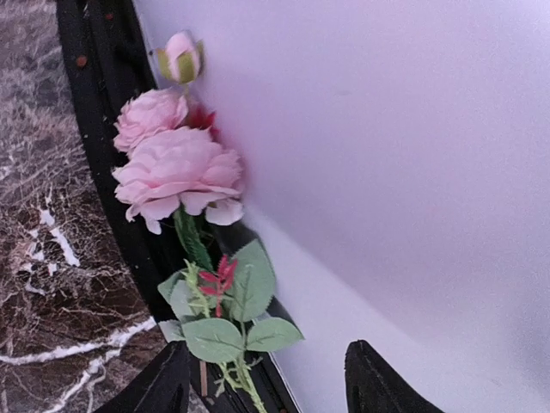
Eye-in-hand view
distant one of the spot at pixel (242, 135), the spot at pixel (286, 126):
spot at pixel (242, 135)
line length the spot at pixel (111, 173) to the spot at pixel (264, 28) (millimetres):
121
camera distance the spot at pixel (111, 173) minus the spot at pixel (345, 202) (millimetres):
46
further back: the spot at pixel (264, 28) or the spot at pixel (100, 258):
spot at pixel (100, 258)
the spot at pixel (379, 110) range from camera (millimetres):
89
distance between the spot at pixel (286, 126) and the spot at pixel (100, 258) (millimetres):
128
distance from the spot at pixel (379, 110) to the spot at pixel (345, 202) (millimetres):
41
